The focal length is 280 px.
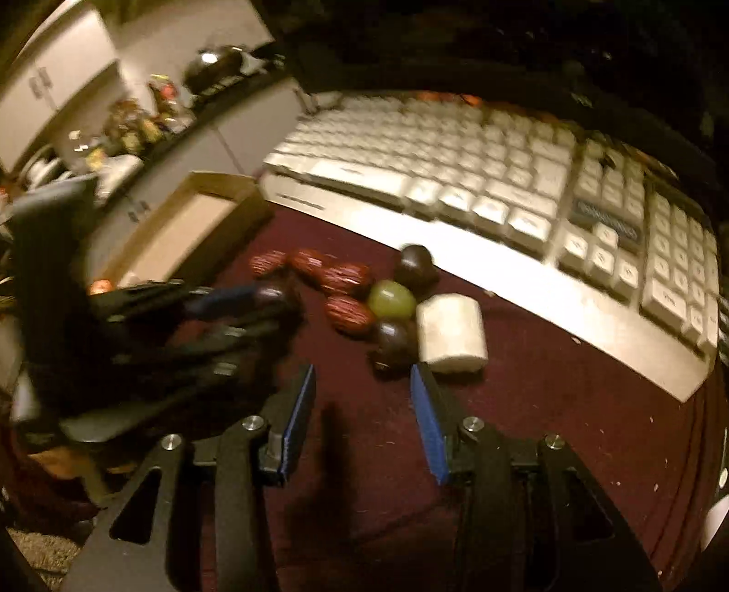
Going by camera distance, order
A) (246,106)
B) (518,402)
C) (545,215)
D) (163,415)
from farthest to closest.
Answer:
(246,106)
(545,215)
(518,402)
(163,415)

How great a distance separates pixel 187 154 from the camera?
0.729 meters

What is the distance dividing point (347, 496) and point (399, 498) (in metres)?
0.025

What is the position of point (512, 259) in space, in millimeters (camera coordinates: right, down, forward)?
(88, -22, 152)

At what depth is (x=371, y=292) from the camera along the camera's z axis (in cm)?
15.6

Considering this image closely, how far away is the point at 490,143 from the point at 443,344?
0.513ft

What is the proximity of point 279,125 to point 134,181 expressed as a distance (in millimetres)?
582

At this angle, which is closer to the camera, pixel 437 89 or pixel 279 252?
pixel 279 252

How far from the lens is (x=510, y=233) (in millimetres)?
147

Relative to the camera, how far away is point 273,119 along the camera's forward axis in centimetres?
88.4

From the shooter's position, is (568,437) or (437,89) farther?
(437,89)

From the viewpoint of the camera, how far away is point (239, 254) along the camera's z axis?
0.756 ft

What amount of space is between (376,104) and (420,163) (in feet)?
0.383

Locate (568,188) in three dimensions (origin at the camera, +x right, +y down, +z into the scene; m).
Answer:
(0.138, -0.073, 0.145)

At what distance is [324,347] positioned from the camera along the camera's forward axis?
0.516ft

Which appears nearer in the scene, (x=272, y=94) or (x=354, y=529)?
(x=354, y=529)

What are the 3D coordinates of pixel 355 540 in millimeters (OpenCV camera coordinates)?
(-4, 113, 94)

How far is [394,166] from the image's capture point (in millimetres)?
197

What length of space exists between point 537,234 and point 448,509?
0.484ft

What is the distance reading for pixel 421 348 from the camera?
0.128m

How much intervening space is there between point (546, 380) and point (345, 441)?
104 millimetres

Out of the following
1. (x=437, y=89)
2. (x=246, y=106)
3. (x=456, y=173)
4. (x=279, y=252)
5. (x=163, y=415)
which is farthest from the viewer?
(x=246, y=106)

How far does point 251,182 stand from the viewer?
0.224m
